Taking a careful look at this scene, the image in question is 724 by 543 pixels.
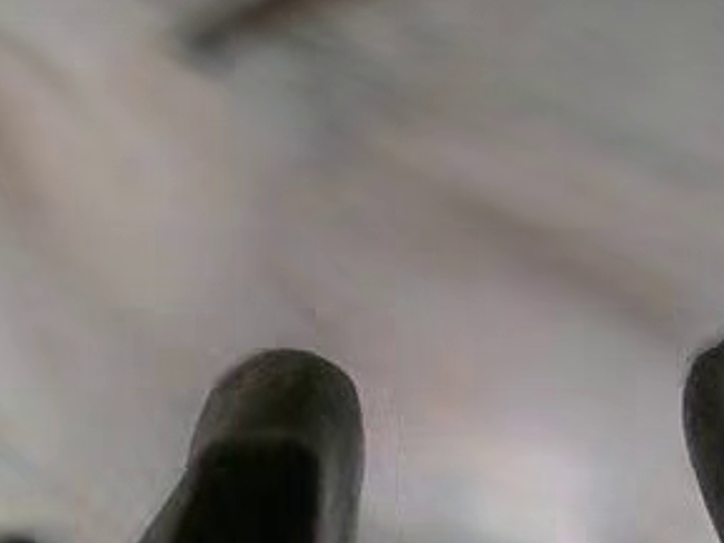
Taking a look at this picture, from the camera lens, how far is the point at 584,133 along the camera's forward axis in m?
0.703

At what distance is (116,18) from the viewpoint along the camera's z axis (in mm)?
751

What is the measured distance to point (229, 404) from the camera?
90 mm

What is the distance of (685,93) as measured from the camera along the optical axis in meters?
0.711

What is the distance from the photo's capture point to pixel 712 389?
0.098 m

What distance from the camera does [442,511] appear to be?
1.976ft

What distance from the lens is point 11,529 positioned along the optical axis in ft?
2.024

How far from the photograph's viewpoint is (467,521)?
0.599m

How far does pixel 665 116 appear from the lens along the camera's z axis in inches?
27.84
